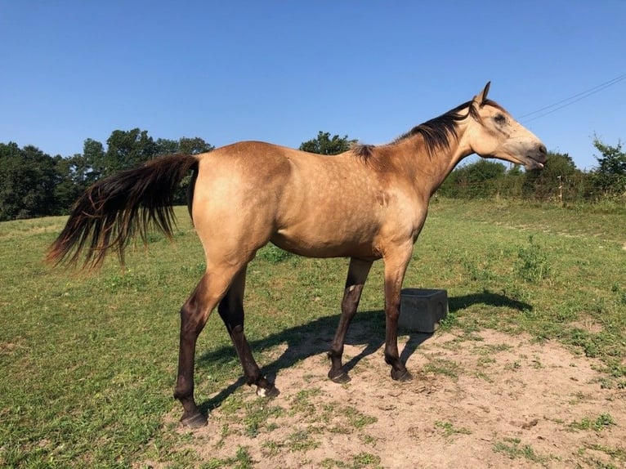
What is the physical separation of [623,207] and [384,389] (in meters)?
15.6

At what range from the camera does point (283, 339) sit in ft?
16.6

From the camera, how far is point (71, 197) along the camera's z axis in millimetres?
51219

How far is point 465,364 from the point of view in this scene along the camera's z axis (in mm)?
4094

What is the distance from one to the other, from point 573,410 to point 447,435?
1.09 metres

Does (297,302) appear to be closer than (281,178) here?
No

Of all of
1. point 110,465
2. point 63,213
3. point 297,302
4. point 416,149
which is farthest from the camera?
point 63,213

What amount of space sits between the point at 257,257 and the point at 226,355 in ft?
17.9

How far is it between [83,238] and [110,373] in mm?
1688

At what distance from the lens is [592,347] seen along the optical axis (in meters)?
4.28

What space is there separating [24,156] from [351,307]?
2647 inches

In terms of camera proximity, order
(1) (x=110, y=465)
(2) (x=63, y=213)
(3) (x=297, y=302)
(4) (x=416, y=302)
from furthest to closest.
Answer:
(2) (x=63, y=213) → (3) (x=297, y=302) → (4) (x=416, y=302) → (1) (x=110, y=465)

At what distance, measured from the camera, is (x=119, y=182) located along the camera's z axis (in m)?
3.14

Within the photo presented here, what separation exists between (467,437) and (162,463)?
6.64 ft

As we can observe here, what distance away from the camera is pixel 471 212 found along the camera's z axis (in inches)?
826

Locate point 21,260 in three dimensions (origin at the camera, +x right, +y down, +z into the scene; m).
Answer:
(-7.71, 0.68, 11.08)

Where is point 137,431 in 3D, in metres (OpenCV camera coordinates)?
(-1.27, 1.43, 3.03)

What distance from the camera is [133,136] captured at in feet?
210

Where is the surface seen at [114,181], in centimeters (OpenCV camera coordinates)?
(-149, -39, 313)

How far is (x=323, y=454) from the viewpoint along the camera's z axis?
272 centimetres

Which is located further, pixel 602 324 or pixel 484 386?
pixel 602 324

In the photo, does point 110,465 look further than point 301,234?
No

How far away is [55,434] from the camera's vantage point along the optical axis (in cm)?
307
